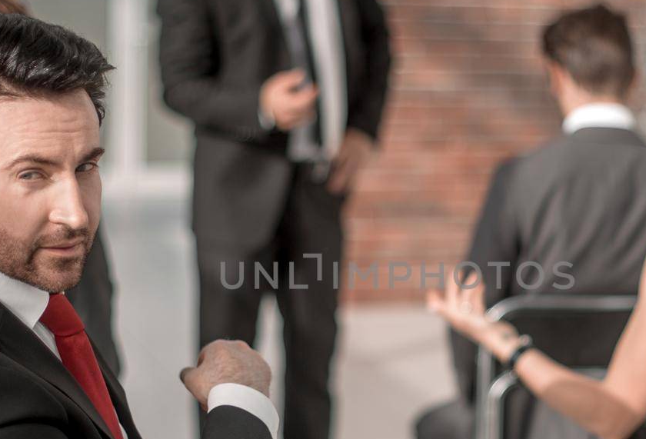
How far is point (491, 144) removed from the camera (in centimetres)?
660

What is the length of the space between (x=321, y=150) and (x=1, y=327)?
216 centimetres

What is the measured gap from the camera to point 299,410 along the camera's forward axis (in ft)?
11.1

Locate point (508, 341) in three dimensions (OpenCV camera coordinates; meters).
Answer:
(0.31, 0.20, 2.25)

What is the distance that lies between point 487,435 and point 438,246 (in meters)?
3.99

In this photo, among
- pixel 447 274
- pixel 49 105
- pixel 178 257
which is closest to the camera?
pixel 49 105

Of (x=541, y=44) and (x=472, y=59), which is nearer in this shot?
(x=541, y=44)

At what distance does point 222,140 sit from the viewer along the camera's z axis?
10.8ft

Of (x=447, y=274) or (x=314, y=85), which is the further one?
(x=447, y=274)

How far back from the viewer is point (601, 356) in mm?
2627

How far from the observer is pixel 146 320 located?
6.17 m

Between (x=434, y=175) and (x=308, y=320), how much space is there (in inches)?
129

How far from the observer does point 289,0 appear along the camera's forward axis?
333 cm

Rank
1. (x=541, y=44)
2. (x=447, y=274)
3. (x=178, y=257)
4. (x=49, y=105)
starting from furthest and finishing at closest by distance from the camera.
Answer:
(x=178, y=257), (x=447, y=274), (x=541, y=44), (x=49, y=105)

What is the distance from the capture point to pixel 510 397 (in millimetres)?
2672

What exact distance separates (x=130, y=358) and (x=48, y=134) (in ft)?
13.8

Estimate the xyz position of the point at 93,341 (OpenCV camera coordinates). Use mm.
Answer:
(-268, 143, 1610)

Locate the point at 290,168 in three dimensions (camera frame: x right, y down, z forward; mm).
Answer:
(-78, -122, 3301)

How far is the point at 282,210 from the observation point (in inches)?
130

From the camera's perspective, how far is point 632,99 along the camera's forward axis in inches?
251

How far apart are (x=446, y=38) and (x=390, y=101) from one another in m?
0.41

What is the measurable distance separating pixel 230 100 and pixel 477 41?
3.50 meters

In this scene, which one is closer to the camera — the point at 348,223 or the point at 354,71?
the point at 354,71
